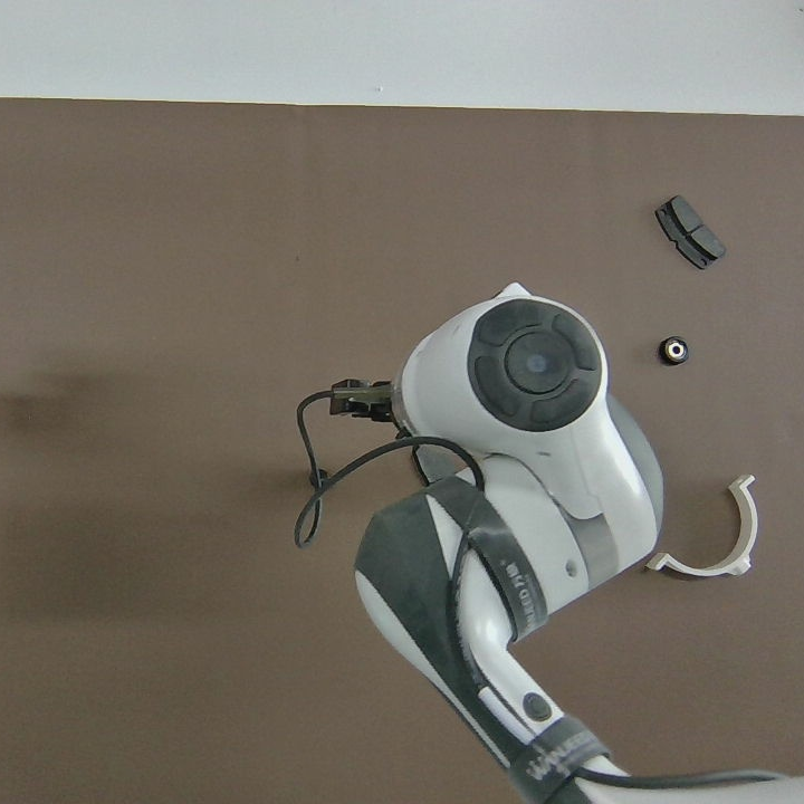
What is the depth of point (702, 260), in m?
0.897
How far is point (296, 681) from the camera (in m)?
0.844
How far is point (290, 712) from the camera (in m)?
0.831
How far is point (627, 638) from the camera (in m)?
0.852
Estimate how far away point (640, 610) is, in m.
0.853
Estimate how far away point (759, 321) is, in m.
0.895
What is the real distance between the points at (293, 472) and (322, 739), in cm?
29.0
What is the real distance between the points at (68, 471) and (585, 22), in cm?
83.6
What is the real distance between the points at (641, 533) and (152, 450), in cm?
57.1
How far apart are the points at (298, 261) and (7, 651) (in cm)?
54.7
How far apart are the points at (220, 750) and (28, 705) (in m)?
0.214
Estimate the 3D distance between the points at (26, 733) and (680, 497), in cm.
77.0
